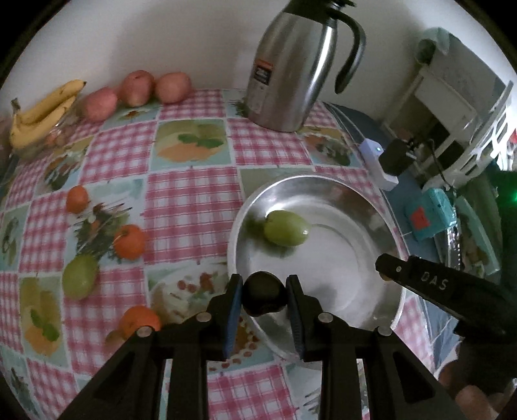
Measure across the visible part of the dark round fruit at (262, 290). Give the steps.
True size ≈ 2.6 cm
Edge pixels: (258, 271), (268, 313)
Size in the image = √((268 − 258)² + (313 − 271)²) = 43 px
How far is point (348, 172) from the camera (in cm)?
31.6
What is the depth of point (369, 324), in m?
0.197
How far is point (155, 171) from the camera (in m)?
0.229
